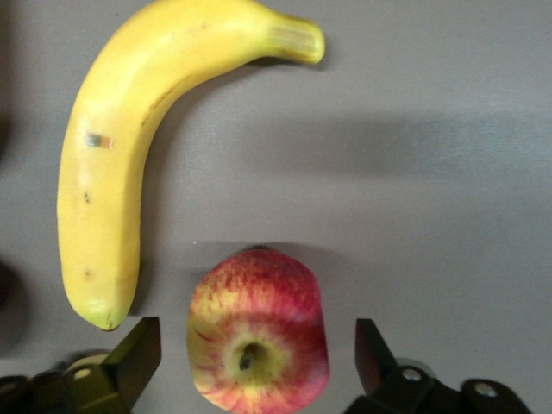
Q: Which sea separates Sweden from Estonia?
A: The Baltic Sea
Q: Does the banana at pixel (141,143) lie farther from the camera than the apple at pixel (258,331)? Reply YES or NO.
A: YES.
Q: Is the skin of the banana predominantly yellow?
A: Yes, the skin of the banana is predominantly yellow.
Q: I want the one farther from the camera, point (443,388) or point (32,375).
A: Point (32,375).
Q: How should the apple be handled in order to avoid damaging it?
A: It should be grasped gently around its sides with even pressure to prevent bruising.
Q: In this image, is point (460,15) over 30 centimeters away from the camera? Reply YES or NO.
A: NO.
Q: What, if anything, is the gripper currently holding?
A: The gripper does not appear to be holding anything.
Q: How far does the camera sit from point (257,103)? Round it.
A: Approximately 18 centimeters.
